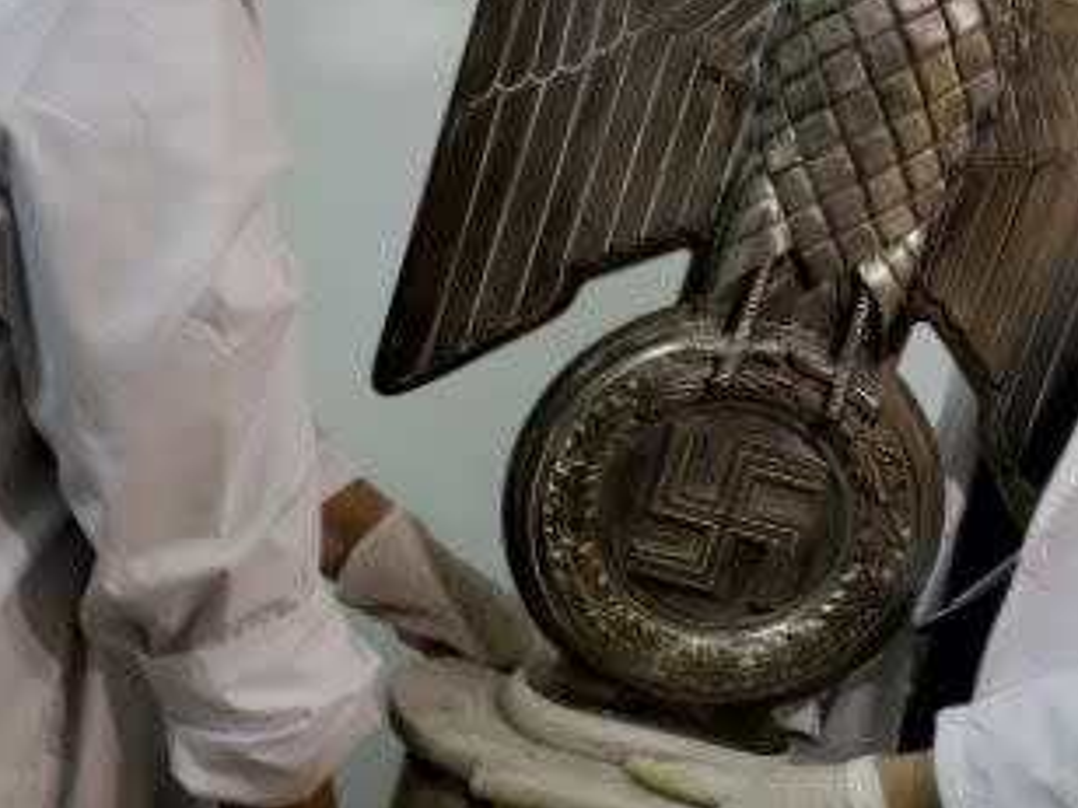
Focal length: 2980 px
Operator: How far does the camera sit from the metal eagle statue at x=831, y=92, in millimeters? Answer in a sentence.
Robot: Along the camera's viewing axis, the metal eagle statue at x=831, y=92 is 1514 mm out.
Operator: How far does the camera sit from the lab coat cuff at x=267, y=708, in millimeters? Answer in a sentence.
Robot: Along the camera's viewing axis, the lab coat cuff at x=267, y=708 is 1329 mm out.
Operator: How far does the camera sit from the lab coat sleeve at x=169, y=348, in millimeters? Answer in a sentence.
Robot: Along the camera's viewing axis, the lab coat sleeve at x=169, y=348 is 1255 mm out.
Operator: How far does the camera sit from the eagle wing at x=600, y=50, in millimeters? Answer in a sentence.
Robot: Along the camera's viewing axis, the eagle wing at x=600, y=50 is 1530 mm out.
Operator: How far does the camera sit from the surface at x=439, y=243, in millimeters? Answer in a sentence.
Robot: Along the camera's viewing axis, the surface at x=439, y=243 is 1521 mm out.
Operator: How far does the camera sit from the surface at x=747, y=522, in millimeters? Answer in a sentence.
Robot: Along the camera's viewing axis, the surface at x=747, y=522 is 1550 mm out.
